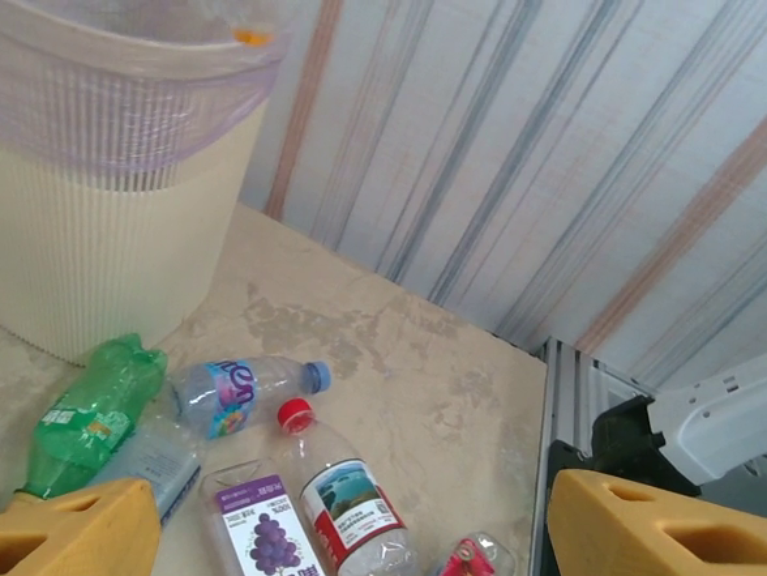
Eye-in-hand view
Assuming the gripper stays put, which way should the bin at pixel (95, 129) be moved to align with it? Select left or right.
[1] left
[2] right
2
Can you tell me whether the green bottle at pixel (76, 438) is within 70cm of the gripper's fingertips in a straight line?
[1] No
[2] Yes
2
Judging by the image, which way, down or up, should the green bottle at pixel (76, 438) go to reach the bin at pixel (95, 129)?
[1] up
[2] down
1
